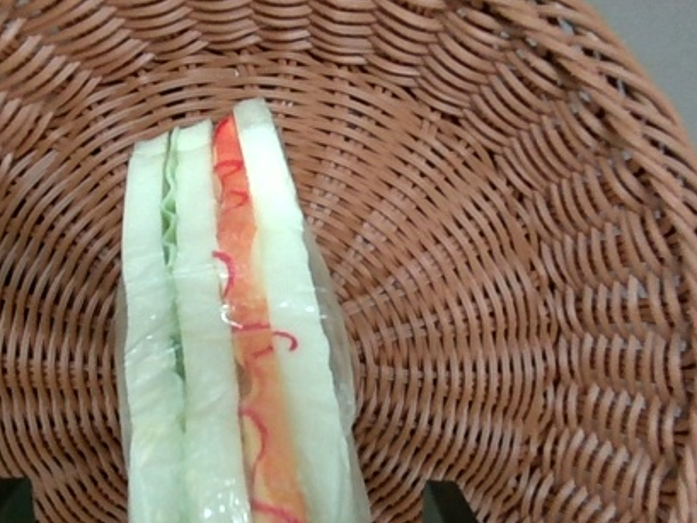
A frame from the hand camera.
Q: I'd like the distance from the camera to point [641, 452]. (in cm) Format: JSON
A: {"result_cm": 22.0}
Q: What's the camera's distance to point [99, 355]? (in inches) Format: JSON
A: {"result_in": 9.2}
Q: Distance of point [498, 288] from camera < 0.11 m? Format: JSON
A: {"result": false}
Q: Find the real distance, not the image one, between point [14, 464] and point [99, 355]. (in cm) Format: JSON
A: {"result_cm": 5.2}
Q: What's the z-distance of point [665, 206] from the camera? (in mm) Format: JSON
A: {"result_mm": 199}
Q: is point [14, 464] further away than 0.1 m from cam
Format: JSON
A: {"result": true}
